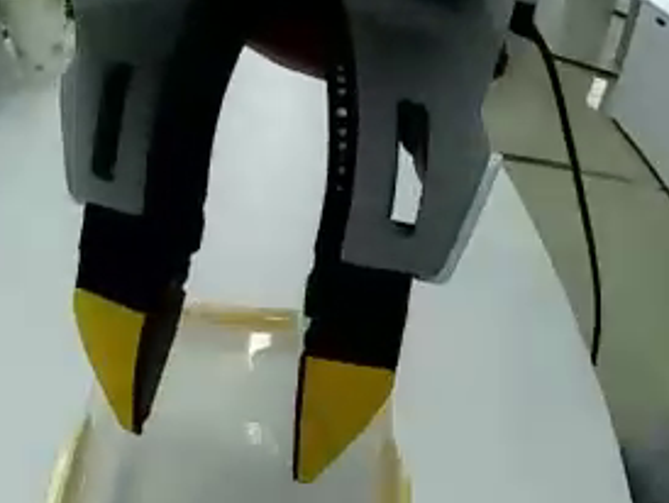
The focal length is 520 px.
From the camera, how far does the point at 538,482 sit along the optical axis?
0.233 meters

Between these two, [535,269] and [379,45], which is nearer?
[379,45]

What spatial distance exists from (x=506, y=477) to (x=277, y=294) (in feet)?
0.539

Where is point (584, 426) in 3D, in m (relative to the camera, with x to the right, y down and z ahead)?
(0.148, 0.092, 0.260)

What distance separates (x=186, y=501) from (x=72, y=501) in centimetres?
5.5

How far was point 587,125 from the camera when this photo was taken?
2344 mm

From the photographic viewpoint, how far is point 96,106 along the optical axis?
10.2cm

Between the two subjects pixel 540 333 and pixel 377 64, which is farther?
pixel 540 333

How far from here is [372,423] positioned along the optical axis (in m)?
0.246

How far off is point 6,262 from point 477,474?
31.5 cm

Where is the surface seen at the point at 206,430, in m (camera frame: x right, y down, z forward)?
(-0.061, 0.086, 0.231)

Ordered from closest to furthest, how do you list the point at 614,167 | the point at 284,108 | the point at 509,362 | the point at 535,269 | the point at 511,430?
the point at 511,430 → the point at 509,362 → the point at 535,269 → the point at 284,108 → the point at 614,167

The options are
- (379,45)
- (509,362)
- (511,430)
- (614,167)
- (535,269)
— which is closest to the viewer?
(379,45)

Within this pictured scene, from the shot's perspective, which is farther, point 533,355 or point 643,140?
point 643,140

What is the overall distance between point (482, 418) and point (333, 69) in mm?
214

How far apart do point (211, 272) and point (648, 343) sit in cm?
151.1

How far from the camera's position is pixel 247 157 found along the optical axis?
40.1 centimetres

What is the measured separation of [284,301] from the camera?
297 mm

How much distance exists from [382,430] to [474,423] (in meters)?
0.052

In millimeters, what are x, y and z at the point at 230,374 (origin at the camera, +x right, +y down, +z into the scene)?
(-53, 63, 257)

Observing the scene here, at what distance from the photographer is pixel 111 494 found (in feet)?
0.653

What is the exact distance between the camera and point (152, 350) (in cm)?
12.3

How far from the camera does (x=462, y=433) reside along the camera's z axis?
0.249 metres
